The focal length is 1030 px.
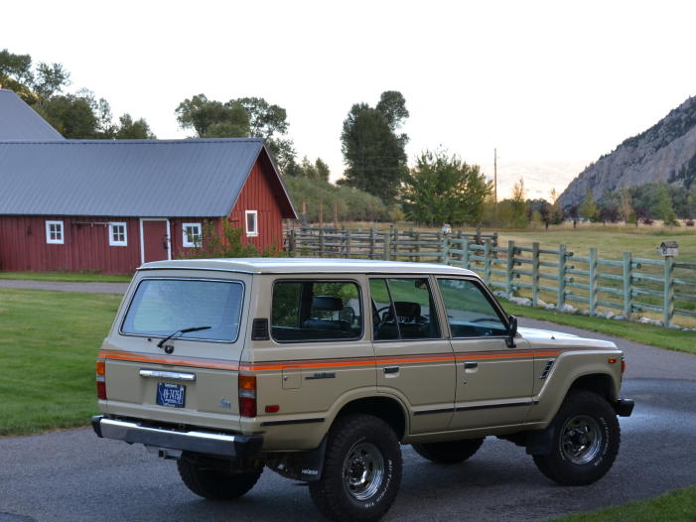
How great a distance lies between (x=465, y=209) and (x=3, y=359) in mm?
55625

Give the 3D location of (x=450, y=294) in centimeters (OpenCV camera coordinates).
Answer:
(86, 28, 867)

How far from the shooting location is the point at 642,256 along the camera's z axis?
189ft

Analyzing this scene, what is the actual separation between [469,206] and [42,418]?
200 feet

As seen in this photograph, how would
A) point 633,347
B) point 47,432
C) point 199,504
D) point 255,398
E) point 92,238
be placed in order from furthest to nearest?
point 92,238
point 633,347
point 47,432
point 199,504
point 255,398

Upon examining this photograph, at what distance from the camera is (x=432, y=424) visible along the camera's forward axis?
8.31 meters

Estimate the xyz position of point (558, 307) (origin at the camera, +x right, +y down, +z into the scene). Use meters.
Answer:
(5.72, 1.25, 27.94)

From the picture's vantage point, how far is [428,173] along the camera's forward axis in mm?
69829

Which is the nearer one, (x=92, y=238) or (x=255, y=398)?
(x=255, y=398)

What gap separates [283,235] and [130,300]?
145 ft

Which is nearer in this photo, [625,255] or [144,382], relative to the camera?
[144,382]

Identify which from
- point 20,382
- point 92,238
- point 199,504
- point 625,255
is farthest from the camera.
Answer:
point 92,238

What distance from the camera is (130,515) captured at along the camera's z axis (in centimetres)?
789

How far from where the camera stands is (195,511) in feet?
26.8

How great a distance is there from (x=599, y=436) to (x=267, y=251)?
1423 centimetres

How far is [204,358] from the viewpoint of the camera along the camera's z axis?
7302mm

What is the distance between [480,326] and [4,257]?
39.2 meters

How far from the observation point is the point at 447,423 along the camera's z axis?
27.7 feet

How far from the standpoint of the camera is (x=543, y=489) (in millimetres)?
9146

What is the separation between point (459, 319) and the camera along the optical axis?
28.8 feet

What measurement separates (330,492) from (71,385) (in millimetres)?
9000

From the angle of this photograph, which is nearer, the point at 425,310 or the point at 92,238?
the point at 425,310

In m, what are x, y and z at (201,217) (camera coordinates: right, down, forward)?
(-5.84, -1.72, 40.84)
